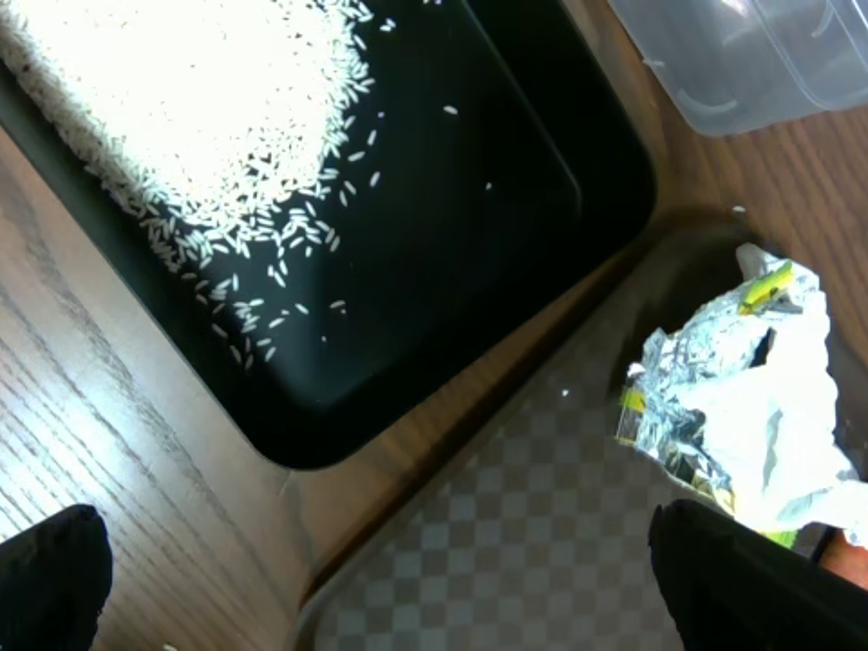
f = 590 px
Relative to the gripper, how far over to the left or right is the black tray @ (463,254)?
Probably 38 mm to the right.
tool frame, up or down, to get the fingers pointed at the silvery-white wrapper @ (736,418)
Move down.
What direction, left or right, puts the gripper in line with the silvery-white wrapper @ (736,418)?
Right, that's it.
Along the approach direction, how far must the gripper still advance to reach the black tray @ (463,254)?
About 170 mm, forward only.
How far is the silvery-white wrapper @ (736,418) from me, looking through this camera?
252 mm from the camera.
